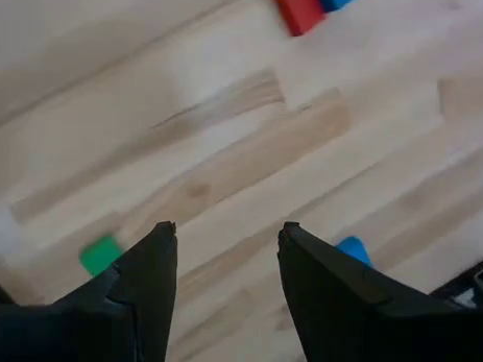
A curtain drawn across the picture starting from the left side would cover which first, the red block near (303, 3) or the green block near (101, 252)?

the green block

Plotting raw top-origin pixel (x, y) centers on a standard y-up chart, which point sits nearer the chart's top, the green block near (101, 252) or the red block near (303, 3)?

the green block

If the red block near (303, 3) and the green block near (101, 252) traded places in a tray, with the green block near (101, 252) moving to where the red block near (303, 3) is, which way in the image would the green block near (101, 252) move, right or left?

right

